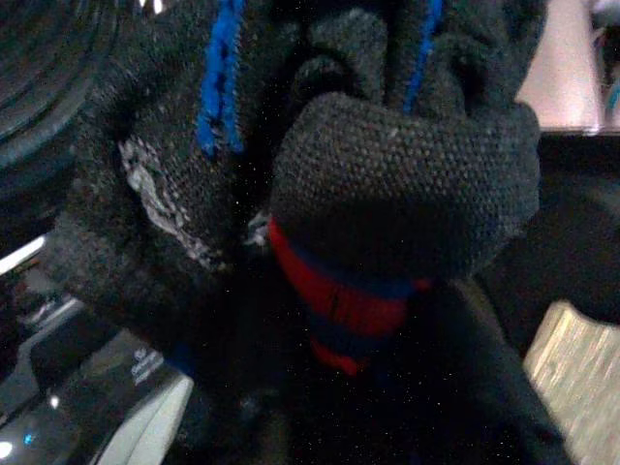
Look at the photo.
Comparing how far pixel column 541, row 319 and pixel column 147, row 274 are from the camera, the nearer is pixel column 147, row 274.
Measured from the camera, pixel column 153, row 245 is seven centimetres away.
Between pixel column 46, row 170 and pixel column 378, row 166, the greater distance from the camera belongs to pixel column 46, row 170.
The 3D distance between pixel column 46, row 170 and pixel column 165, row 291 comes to thirty-two centimetres.
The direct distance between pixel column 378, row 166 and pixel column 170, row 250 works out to four centimetres.
